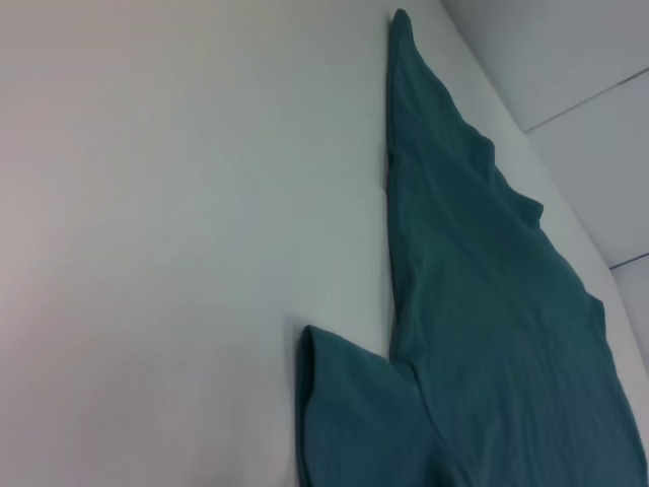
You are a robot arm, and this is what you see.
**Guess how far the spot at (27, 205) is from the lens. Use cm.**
17.0 centimeters from the camera.

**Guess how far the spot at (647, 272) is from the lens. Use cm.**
113.2 centimeters from the camera.

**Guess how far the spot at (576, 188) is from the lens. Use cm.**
105.2 centimeters from the camera.

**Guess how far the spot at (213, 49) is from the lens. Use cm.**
29.0 centimeters from the camera.

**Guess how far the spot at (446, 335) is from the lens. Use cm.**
37.0 centimeters from the camera.

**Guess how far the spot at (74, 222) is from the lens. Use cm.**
18.0 centimeters from the camera.

